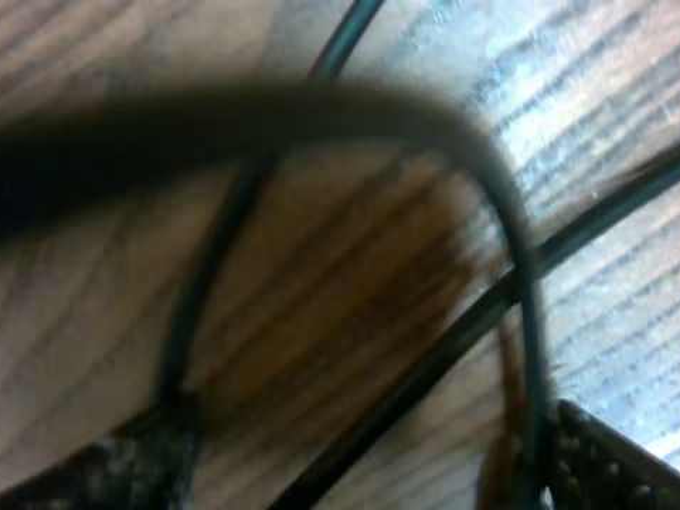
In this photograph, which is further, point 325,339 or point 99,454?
point 325,339

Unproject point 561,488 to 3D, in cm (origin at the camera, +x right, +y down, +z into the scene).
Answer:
(4.2, 4.4, 8.3)

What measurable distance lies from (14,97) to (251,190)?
4.7 centimetres

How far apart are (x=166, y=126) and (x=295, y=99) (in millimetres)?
25

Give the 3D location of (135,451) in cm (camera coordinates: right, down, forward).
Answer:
(-3.1, 3.0, 7.3)

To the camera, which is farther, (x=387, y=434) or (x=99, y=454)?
(x=387, y=434)

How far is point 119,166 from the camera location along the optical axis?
0.090m

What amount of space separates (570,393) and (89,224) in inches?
4.03

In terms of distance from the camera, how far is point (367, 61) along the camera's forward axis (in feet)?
0.269

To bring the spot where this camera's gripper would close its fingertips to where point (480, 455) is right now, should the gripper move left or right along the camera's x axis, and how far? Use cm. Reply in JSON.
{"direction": "right", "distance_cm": 2.4}

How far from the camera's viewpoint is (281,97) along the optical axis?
8.5 centimetres

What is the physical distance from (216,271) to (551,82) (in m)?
0.072

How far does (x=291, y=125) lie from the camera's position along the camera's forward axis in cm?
8.5

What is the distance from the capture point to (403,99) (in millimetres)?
83

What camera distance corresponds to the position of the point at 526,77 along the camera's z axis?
0.080 metres

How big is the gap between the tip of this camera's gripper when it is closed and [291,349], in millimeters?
22

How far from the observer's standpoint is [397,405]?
0.096 metres

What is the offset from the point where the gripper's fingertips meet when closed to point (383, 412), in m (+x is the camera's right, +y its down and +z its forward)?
(0.003, -0.001, 0.001)

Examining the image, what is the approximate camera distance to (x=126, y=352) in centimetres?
9.8

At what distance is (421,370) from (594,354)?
35 millimetres

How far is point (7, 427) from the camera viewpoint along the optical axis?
4.15 inches

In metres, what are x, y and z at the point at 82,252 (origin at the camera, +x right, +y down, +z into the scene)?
(-0.051, 0.000, 0.095)

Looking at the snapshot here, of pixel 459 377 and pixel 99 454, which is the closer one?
pixel 99 454

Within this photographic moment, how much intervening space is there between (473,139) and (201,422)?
80 mm
